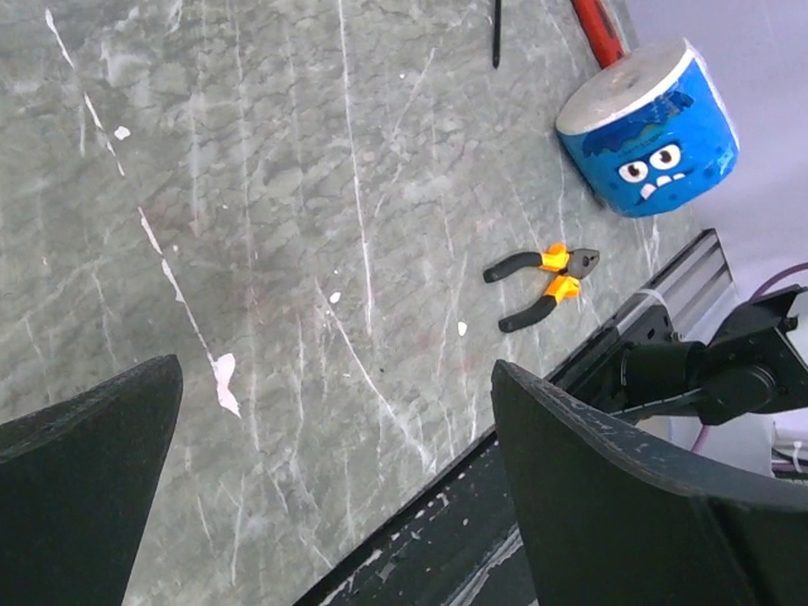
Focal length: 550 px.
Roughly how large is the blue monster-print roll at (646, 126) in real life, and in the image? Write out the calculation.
Real size ≈ 13.3 cm
Endpoints: (611, 66), (690, 198)
Size in the image = √((690 - 611)² + (198 - 66)²) = 154 px
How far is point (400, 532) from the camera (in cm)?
33.1
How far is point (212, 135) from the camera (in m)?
0.293
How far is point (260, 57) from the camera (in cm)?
31.7
